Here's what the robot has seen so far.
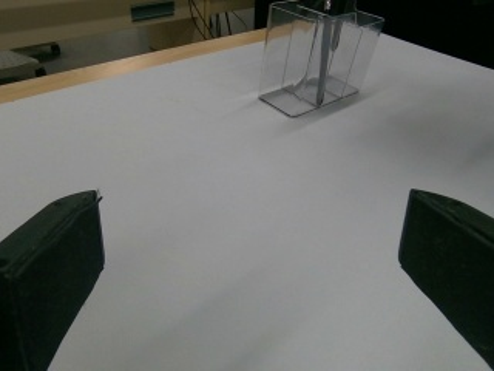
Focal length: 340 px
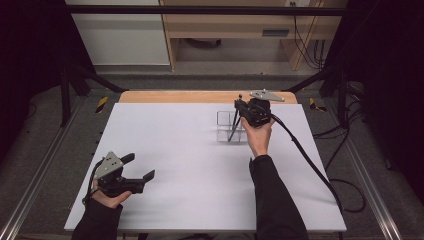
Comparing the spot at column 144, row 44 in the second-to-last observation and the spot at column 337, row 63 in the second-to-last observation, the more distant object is the spot at column 144, row 44 in the second-to-last observation.
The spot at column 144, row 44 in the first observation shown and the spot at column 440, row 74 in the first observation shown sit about 78.2 inches from each other.
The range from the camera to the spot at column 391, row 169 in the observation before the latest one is 12.5 inches.
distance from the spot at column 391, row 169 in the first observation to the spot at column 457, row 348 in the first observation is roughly 6.3 inches
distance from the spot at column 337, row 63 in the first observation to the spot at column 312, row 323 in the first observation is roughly 10.8 inches
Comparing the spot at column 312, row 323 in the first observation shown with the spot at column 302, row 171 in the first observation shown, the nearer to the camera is the spot at column 312, row 323 in the first observation shown.
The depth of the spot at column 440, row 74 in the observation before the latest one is 19.6 inches.
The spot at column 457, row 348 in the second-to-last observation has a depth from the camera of 7.7 inches.
